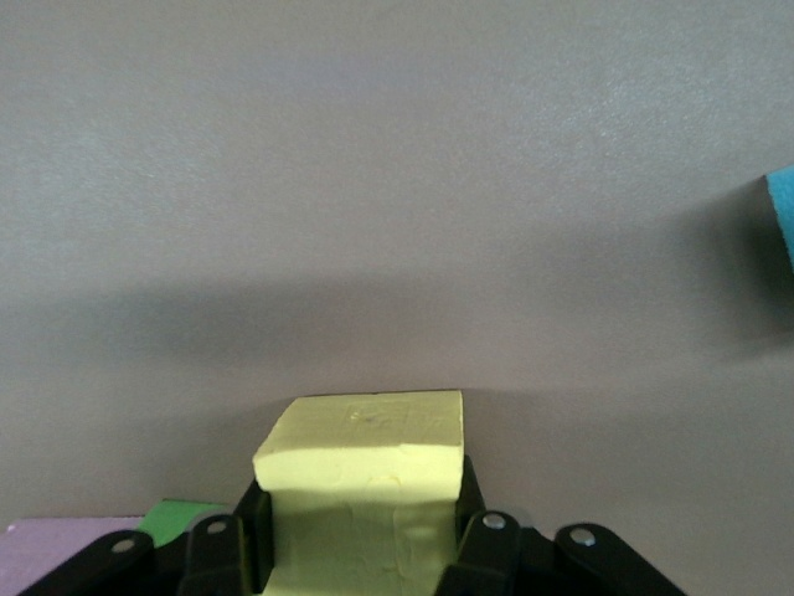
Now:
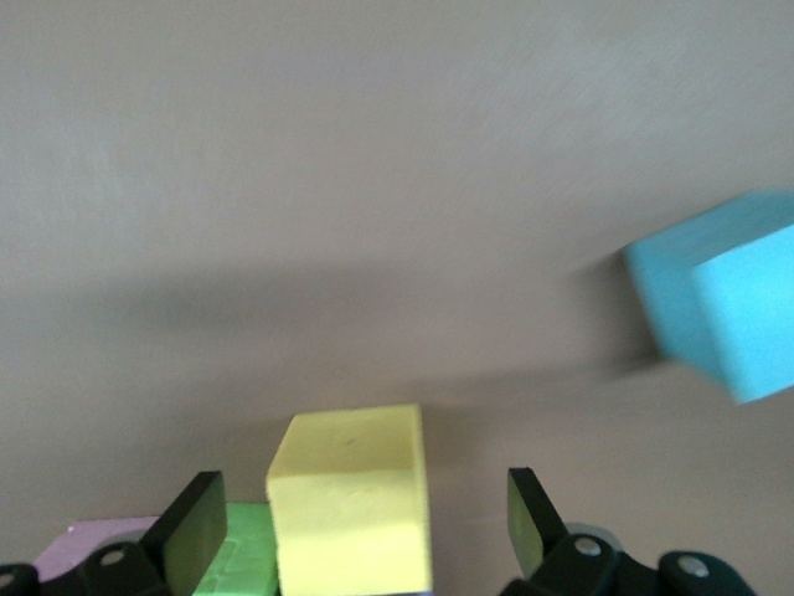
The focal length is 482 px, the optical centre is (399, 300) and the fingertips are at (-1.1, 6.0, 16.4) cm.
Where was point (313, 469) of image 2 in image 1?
[318, 444]
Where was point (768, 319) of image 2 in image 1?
out of view
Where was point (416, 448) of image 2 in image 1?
[460, 428]
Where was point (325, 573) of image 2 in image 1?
out of view
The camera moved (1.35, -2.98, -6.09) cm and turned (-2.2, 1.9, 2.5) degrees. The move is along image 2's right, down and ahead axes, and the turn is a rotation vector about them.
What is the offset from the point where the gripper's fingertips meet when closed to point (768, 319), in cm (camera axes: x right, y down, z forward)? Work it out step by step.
In image 1: out of view, so can't triangulate
Depth by eye ≈ 17.7 cm
Right of the camera = (x − centre x) × depth / focal length = (768 − 399) × 17.7 / 482 = 13.6 cm
Down from the camera = (y − centre y) × depth / focal length = (319 − 300) × 17.7 / 482 = 0.7 cm
Offset = (right, down, depth) − fingertips = (13.6, 0.7, 17.7) − (-1.1, 6.0, 16.4) = (14.7, -5.3, 1.3) cm
Would closing now pinch that exact spot? no
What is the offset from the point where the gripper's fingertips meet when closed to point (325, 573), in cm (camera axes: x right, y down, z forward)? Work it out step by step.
In image 1: out of view, so can't triangulate
Depth by eye ≈ 19.0 cm
Right of the camera ≈ -3.0 cm
Down from the camera ≈ 10.9 cm
Offset = (right, down, depth) − fingertips = (-3.0, 10.9, 19.0) − (-1.1, 6.0, 16.4) = (-1.9, 4.9, 2.6) cm
Would closing now pinch that exact spot? no
